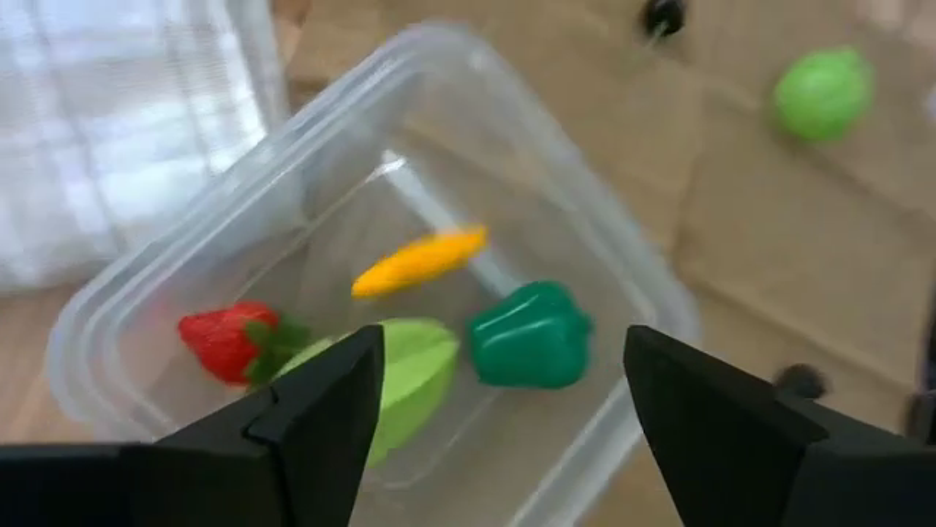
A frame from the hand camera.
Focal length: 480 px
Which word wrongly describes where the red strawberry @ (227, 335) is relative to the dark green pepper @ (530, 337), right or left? right
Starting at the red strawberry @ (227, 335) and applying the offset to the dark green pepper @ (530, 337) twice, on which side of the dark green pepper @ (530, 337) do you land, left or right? right
